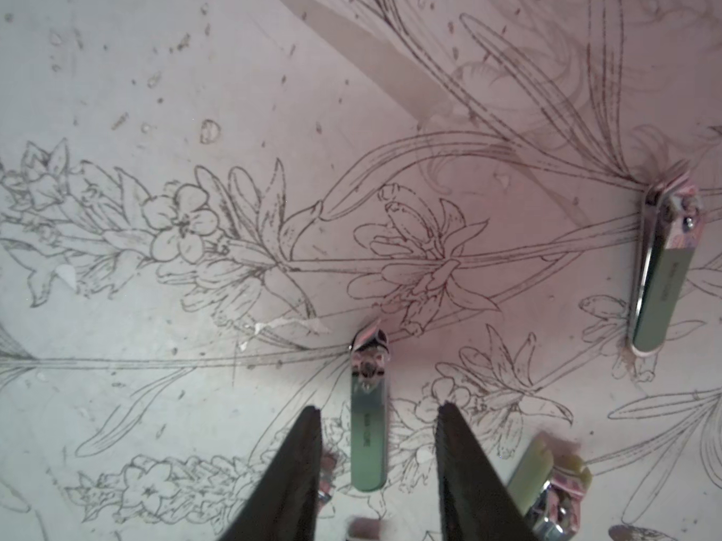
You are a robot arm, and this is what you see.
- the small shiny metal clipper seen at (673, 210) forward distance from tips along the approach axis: 3.5cm
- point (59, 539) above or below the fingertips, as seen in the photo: below
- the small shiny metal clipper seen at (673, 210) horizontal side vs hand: right
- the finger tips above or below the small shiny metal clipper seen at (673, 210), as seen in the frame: below
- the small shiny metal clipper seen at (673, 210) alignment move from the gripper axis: 8.6cm right / 4.3cm up
